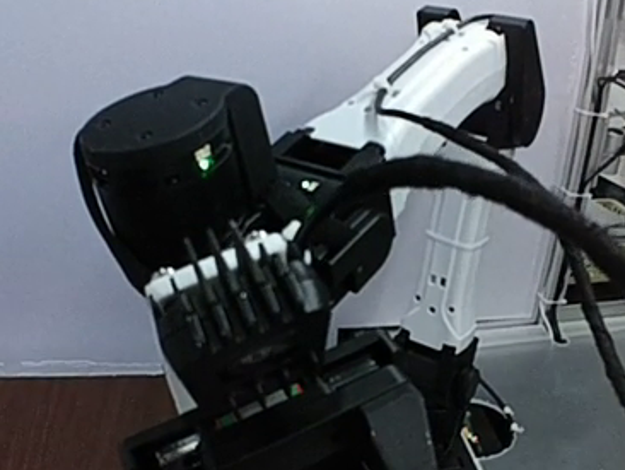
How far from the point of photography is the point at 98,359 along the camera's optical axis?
76.0 cm

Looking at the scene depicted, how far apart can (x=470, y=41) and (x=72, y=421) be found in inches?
23.19

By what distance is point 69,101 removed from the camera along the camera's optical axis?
623 millimetres

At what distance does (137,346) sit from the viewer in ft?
2.500

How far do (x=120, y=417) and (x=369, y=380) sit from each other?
549 mm

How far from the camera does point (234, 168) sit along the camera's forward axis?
21.1cm

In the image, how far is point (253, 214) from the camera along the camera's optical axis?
0.232 m

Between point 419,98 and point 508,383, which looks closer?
point 419,98

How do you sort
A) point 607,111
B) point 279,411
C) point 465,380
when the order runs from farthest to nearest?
point 607,111 → point 465,380 → point 279,411

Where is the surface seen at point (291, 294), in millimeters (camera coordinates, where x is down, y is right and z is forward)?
(13, -5, 121)

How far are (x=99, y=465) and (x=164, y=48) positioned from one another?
0.460m

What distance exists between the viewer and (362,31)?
0.624 m

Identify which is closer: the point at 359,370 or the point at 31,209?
the point at 359,370

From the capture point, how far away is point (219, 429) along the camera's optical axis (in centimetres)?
16.8

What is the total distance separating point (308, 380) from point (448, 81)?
24.6cm

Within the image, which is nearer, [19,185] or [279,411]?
[279,411]

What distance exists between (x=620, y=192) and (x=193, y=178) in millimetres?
1258

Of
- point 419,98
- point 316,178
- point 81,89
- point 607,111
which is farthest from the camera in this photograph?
point 607,111

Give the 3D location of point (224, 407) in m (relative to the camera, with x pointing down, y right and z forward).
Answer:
(0.050, -0.026, 0.161)

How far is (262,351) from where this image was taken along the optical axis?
0.128 m

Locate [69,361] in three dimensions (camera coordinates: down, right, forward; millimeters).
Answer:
(174, -348, 755)

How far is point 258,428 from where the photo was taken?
168 mm

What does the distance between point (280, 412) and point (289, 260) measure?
67 mm
